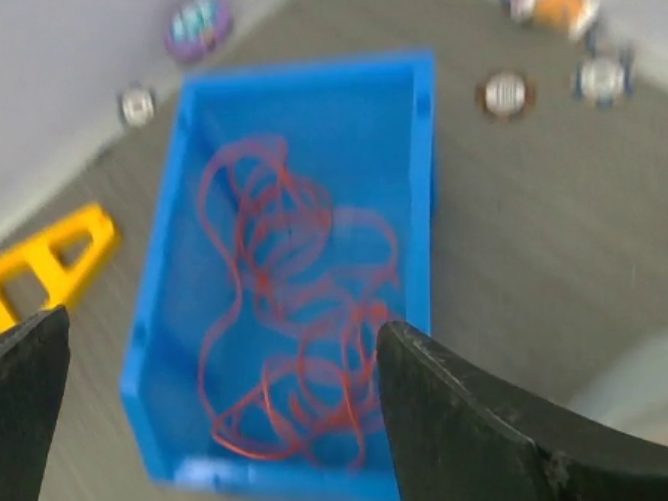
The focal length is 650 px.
Is point (11, 165) at a shallower depth than point (551, 449)?
[A] No
[B] Yes
Answer:
A
Is point (408, 213) at a shallower depth than point (357, 460)?
[A] No
[B] Yes
Answer:
A
Is point (537, 82) at a shallower depth than point (369, 415)?
[A] Yes
[B] No
Answer:
B
